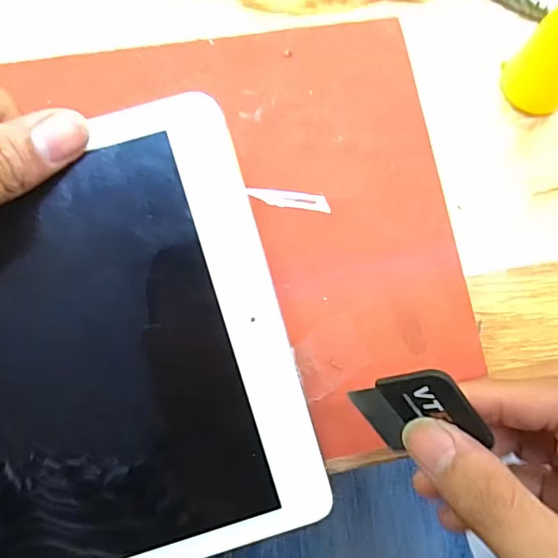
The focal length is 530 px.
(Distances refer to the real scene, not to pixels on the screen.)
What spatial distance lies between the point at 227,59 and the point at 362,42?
0.212ft

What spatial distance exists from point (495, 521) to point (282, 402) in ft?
0.265

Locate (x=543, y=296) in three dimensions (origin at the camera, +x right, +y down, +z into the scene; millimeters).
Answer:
(123, 8, 247)

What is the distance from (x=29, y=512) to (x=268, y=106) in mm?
355

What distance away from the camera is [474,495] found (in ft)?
0.535

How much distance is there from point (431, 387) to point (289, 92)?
149 millimetres

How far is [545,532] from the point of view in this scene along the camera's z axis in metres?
0.155

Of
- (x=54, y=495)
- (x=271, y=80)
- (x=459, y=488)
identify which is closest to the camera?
(x=459, y=488)

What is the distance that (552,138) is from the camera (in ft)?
0.874

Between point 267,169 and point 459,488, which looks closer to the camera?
point 459,488

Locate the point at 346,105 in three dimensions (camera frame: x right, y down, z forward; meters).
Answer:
(0.031, -0.080, 0.247)

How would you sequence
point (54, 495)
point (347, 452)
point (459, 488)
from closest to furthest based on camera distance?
point (459, 488)
point (347, 452)
point (54, 495)

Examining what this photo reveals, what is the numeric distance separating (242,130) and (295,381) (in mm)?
115

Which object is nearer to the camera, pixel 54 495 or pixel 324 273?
pixel 324 273

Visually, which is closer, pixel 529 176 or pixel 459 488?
pixel 459 488

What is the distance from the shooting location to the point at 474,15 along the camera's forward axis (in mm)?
269

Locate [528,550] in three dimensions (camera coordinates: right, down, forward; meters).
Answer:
(0.072, 0.078, 0.154)

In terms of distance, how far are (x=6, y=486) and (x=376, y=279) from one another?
0.362m

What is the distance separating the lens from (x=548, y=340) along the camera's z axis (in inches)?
9.59

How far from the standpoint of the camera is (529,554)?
0.503 feet

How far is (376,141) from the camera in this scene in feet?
0.807

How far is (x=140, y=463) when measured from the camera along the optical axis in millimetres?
422

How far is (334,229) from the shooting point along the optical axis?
0.778 feet
